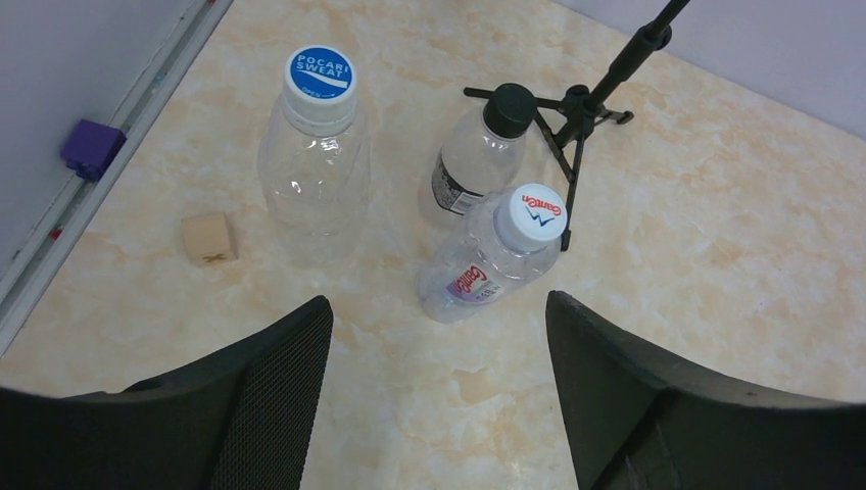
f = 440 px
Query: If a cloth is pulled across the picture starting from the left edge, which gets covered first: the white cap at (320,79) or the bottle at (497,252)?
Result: the white cap
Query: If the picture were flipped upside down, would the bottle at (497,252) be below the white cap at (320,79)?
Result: no
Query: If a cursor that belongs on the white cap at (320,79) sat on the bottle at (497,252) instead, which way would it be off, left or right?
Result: right
